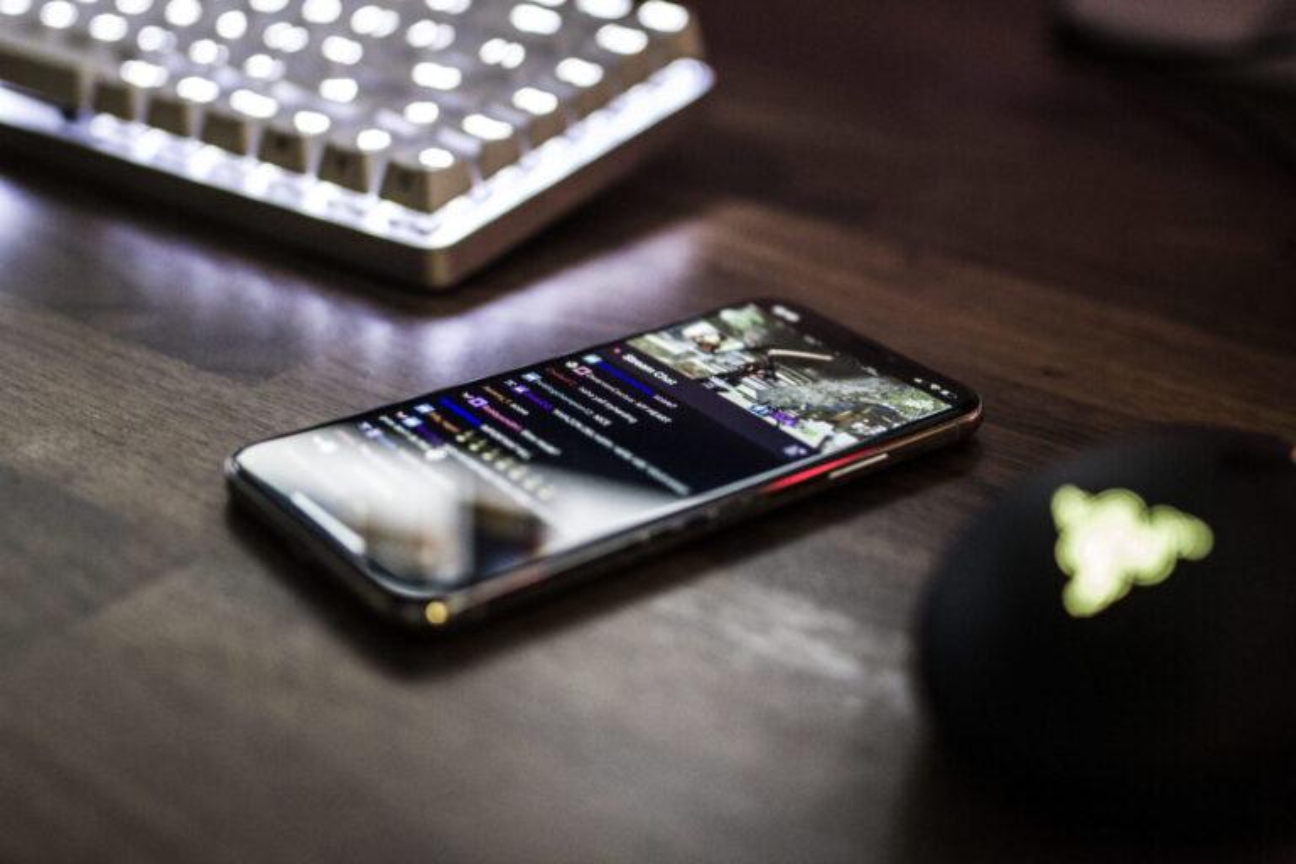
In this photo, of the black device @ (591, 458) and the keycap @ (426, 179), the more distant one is the keycap.
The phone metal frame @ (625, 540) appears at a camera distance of 42.8 centimeters.
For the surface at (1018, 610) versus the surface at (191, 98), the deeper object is the surface at (191, 98).
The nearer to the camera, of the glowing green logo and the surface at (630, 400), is the glowing green logo.
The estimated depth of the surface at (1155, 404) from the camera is 51.8 centimeters.
